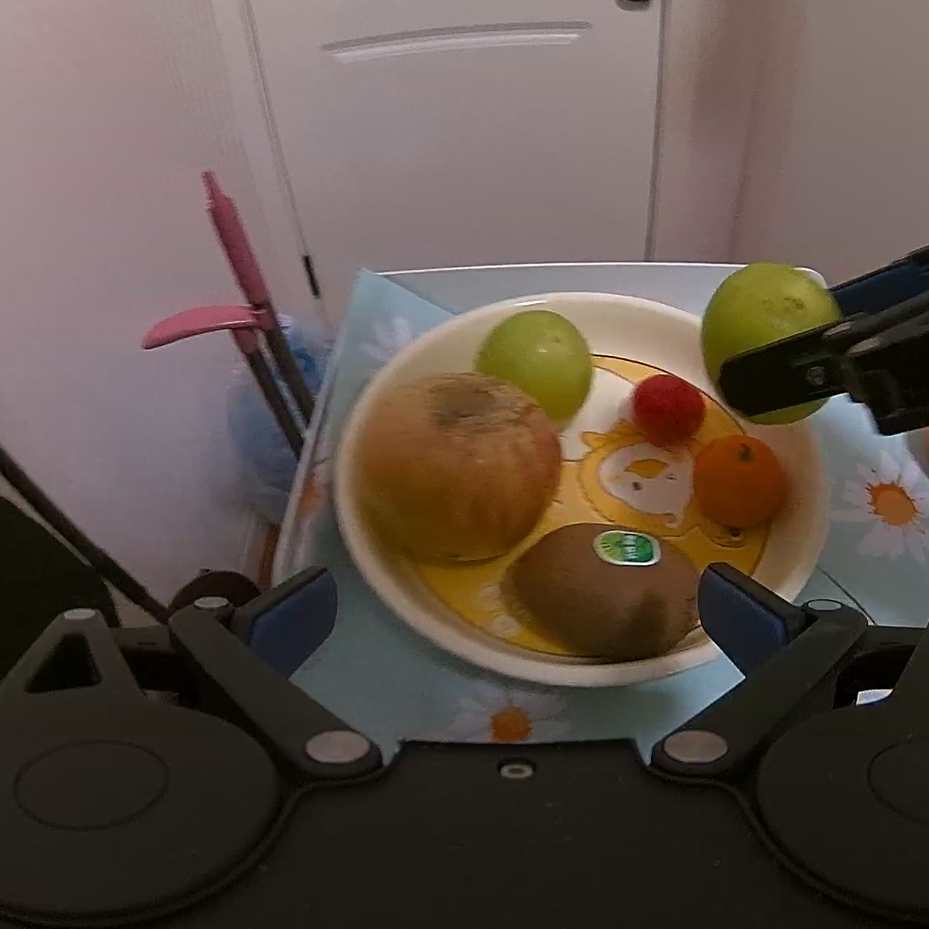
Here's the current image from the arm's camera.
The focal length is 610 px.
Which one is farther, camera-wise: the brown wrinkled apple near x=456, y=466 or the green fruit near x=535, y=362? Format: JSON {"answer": "green fruit"}
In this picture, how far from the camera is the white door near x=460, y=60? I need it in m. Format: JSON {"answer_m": 0.952}
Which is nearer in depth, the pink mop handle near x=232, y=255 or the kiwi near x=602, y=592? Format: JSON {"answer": "kiwi"}
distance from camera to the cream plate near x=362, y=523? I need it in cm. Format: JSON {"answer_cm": 21.6}
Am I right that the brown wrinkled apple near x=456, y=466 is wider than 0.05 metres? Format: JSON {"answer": true}
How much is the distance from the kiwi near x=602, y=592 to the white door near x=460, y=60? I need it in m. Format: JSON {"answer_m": 1.067}
